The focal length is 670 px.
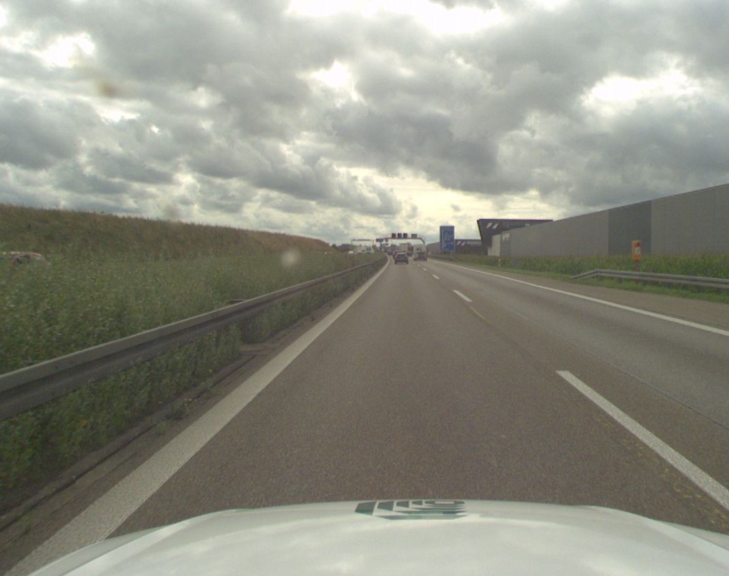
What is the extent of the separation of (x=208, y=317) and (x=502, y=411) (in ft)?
14.2

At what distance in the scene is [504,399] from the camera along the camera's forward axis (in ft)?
22.3

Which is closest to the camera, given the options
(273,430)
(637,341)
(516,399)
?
(273,430)

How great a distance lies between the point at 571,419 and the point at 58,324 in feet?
14.5

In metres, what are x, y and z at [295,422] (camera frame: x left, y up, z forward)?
(0.60, -1.18, 6.15)

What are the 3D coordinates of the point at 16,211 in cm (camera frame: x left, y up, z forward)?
(2486, 551, 4934)

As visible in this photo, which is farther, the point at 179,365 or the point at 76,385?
the point at 179,365

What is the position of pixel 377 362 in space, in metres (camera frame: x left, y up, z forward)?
(-0.20, -1.00, 9.38)

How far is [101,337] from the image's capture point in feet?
20.0

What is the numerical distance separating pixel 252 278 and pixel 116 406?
6.45 metres

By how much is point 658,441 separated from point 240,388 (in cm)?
449

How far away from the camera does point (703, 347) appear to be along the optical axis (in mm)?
10022

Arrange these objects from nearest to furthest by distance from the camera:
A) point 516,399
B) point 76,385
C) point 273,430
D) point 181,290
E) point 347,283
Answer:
point 76,385 < point 273,430 < point 516,399 < point 181,290 < point 347,283

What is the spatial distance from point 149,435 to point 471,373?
398 cm

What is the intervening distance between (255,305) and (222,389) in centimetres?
452

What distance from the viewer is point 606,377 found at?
25.5 ft

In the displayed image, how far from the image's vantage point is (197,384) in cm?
808

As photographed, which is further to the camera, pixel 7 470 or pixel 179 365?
pixel 179 365

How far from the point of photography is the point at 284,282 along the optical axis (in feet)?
49.5

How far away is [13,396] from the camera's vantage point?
466 cm

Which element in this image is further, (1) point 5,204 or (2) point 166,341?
(1) point 5,204

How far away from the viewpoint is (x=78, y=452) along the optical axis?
5316mm

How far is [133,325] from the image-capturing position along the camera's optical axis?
6637 millimetres
